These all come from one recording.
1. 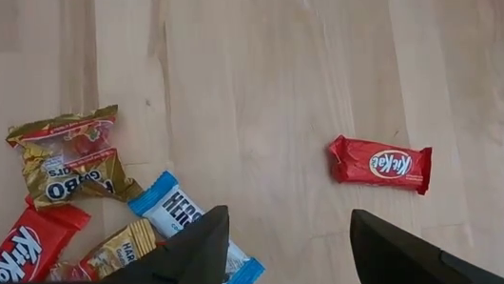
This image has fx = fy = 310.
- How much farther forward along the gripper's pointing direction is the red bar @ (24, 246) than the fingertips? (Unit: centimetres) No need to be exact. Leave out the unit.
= 6
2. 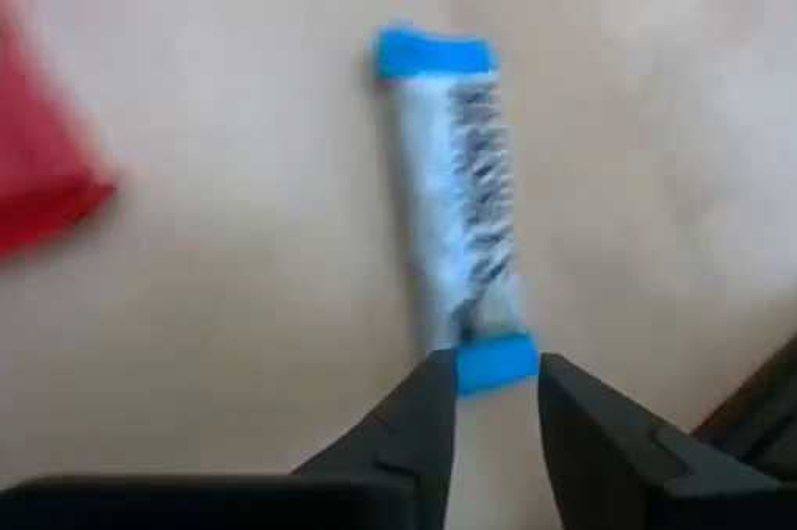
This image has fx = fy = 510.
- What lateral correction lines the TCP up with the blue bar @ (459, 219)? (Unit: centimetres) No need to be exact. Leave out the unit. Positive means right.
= -1
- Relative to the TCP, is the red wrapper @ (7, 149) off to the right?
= Nope.
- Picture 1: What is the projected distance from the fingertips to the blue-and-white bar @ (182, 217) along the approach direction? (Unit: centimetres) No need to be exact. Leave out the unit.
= 8
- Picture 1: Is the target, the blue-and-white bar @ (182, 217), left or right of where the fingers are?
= left
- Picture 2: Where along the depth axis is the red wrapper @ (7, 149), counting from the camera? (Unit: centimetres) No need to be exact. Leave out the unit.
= 9
